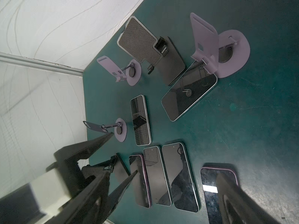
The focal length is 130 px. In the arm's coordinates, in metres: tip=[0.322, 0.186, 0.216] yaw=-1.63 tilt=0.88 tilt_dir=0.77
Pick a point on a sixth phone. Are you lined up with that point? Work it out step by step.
Sixth phone: at (189, 92)
Spot straight below the gripper: (230, 141)
Gap right in the image: about -0.081 m
Gap up in the image: about 0.099 m
Image right, in the arm's axes = (cos(yaw), sin(yaw)) = (cos(-1.63), sin(-1.63)) = (-0.059, -0.998)
Image up, in the arm's axes = (-sin(yaw), cos(yaw)) = (0.998, -0.059)
Move = gap right * image right + gap up * image up = -0.081 * (-0.059, -0.998) + 0.099 * (0.998, -0.059) = (0.104, 0.075) m
Goal = tip + move = (0.322, 0.186) + (0.104, 0.075) = (0.426, 0.261) m
Distance to move = sqrt(0.104^2 + 0.075^2) = 0.128 m
Lined up (within 0.02 m)? 0.128 >= 0.02, so no
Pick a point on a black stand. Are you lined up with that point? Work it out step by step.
Black stand: at (140, 42)
Spot straight below the gripper: (230, 141)
Gap right in the image: about -0.138 m
Gap up in the image: about 0.194 m
Image right, in the arm's axes = (cos(yaw), sin(yaw)) = (cos(-1.63), sin(-1.63)) = (-0.059, -0.998)
Image up, in the arm's axes = (-sin(yaw), cos(yaw)) = (0.998, -0.059)
Move = gap right * image right + gap up * image up = -0.138 * (-0.059, -0.998) + 0.194 * (0.998, -0.059) = (0.202, 0.126) m
Goal = tip + move = (0.322, 0.186) + (0.202, 0.126) = (0.524, 0.312) m
Distance to move = sqrt(0.202^2 + 0.126^2) = 0.238 m
Lined up (within 0.02 m)? 0.238 >= 0.02, so no
